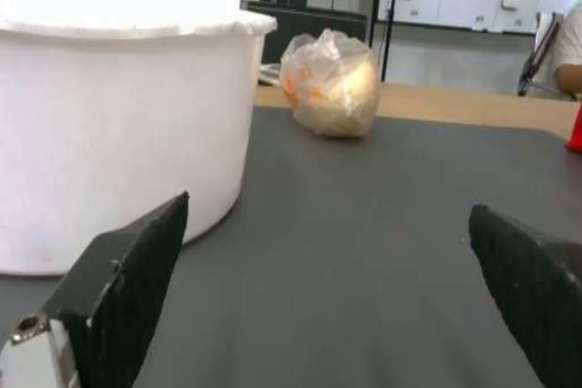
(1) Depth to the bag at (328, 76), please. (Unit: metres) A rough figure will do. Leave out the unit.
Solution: 0.36
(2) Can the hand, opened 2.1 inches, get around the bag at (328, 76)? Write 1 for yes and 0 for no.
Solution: 0
